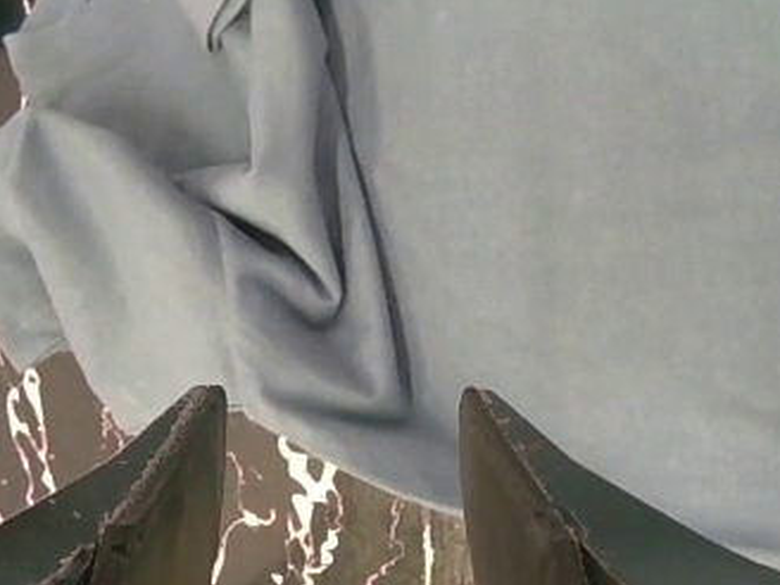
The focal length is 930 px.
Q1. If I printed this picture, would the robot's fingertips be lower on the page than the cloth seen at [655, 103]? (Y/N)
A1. Y.

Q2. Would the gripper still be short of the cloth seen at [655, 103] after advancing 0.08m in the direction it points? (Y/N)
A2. Y.

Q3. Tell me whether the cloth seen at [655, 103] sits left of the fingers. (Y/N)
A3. N.

